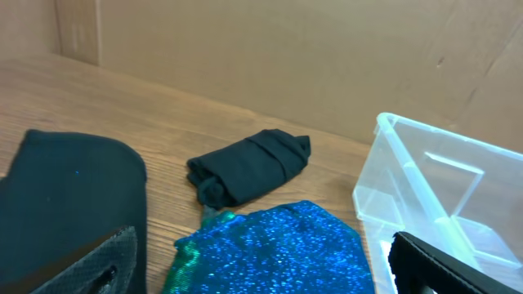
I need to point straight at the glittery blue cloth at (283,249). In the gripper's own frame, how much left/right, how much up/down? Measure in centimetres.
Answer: right 1.8, down 9.8
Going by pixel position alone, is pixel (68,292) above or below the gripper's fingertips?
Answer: Below.
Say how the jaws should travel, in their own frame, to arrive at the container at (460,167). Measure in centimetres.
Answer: right 29.5, down 12.6, forward 26.9
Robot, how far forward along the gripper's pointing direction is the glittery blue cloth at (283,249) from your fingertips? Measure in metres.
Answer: 0.087
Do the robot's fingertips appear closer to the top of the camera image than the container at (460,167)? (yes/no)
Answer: No.
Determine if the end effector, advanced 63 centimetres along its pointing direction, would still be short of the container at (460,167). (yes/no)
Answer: No.
